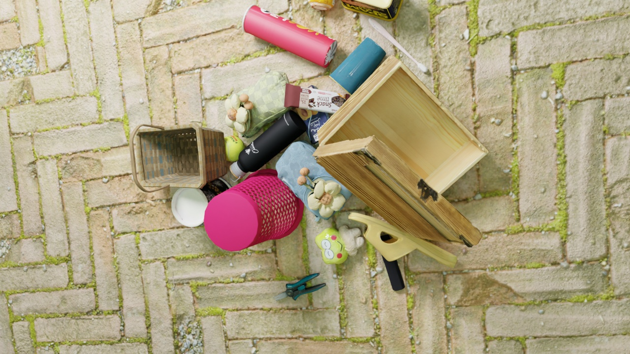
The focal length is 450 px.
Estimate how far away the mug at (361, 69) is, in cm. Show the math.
Opposite edges: (378, 45), (340, 85)
Actual span ≈ 12.6 cm
Apparent span = sqrt((378 - 340)^2 + (85 - 45)^2) = 55 px
Depth = focal length * actual span / apparent span = 450 * 12.6 / 55 = 103.1 cm
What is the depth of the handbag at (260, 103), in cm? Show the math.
Opposite edges: (225, 121), (289, 83)
Actual span ≈ 17.7 cm
Apparent span = sqrt((289 - 225)^2 + (121 - 83)^2) = 74 px
Depth = focal length * actual span / apparent span = 450 * 17.7 / 74 = 107.6 cm
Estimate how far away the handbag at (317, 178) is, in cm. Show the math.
Opposite edges: (285, 150), (338, 211)
Actual span ≈ 18.8 cm
Apparent span = sqrt((338 - 285)^2 + (211 - 150)^2) = 81 px
Depth = focal length * actual span / apparent span = 450 * 18.8 / 81 = 104.4 cm
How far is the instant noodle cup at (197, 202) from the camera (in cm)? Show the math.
Opposite edges: (220, 177), (184, 225)
Actual span ≈ 15.4 cm
Apparent span = sqrt((220 - 184)^2 + (225 - 177)^2) = 60 px
Depth = focal length * actual span / apparent span = 450 * 15.4 / 60 = 115.5 cm
